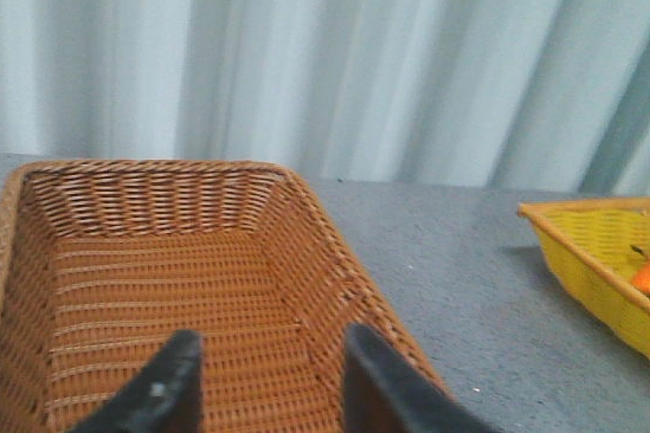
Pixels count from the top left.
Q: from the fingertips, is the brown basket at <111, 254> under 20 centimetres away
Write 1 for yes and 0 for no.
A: 0
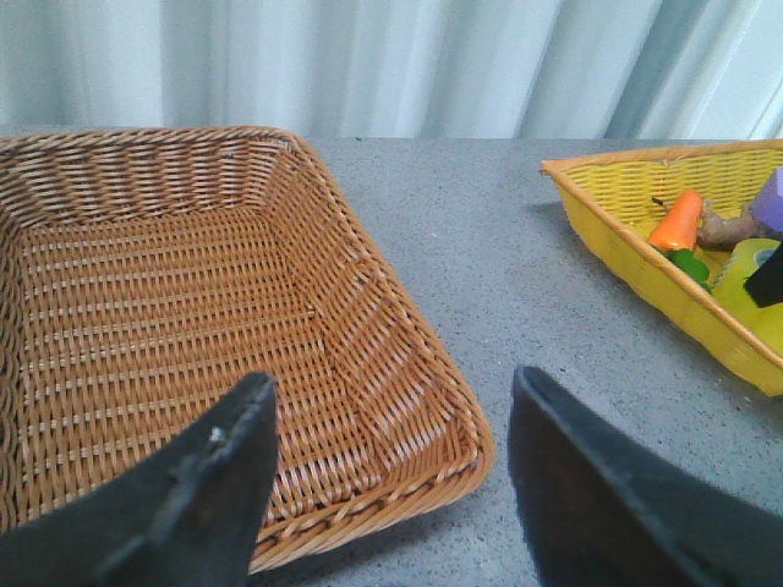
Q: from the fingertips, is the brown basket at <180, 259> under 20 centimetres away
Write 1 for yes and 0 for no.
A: 0
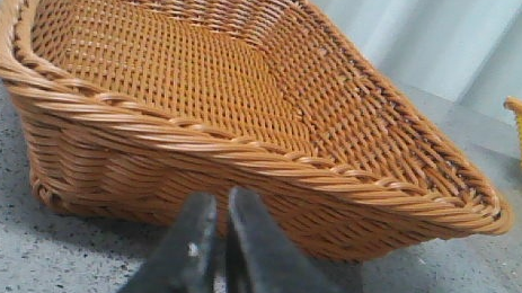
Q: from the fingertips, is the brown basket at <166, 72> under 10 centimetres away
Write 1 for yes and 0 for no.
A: 0
